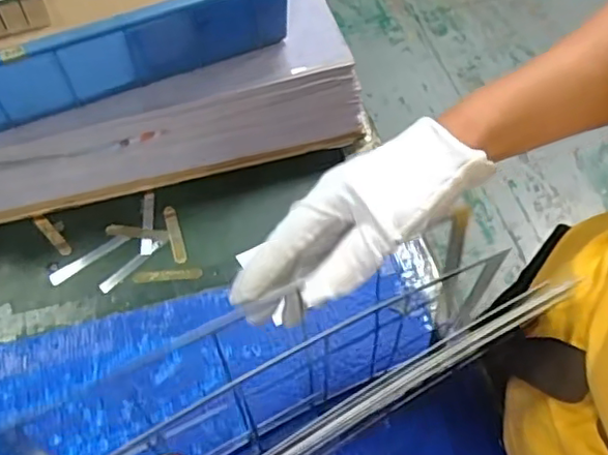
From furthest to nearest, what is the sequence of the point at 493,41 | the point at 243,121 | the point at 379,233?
1. the point at 493,41
2. the point at 243,121
3. the point at 379,233

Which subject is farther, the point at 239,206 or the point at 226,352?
the point at 239,206

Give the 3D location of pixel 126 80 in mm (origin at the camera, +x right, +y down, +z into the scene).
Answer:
(-148, -123, 513)

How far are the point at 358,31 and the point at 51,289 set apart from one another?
1.31 m

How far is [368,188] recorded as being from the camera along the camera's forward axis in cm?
35.2

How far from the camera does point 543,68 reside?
36.1 centimetres

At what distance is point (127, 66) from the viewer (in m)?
0.50

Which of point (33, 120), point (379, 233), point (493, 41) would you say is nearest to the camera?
point (379, 233)

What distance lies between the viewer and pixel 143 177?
583 mm

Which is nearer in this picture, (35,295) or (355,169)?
(355,169)

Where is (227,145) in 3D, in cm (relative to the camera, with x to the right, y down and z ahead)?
(-7.1, -7.7, 57.8)

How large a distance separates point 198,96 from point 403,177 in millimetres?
240

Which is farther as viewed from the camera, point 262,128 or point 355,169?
point 262,128

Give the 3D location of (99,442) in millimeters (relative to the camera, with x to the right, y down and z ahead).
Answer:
(-158, 165, 495)

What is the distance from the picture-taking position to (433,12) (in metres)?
1.71

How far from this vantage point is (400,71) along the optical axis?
64.01 inches

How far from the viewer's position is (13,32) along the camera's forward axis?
1.786ft

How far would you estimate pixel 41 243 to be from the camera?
0.58 meters

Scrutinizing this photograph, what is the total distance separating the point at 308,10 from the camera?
1.868 feet

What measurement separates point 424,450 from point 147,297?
0.864ft

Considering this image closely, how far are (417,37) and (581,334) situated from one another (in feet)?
4.65

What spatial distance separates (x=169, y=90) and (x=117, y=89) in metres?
0.04

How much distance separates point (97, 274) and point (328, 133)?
251 mm
